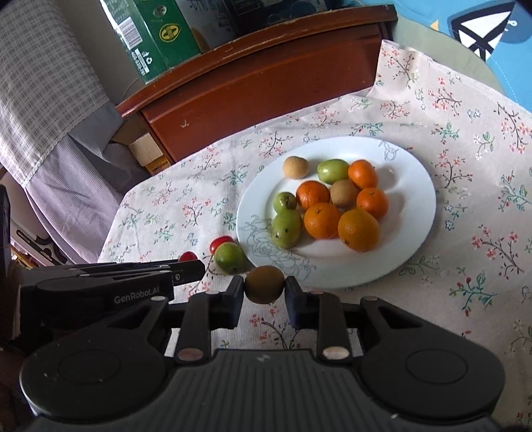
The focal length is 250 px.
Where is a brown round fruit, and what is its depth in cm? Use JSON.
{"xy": [265, 284], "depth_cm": 13.9}
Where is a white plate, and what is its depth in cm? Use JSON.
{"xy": [412, 233], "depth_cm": 17.7}
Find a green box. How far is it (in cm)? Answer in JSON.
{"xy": [153, 37], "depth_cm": 27.0}
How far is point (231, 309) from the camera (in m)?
0.098
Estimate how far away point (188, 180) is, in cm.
39.9
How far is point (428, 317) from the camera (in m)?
0.140
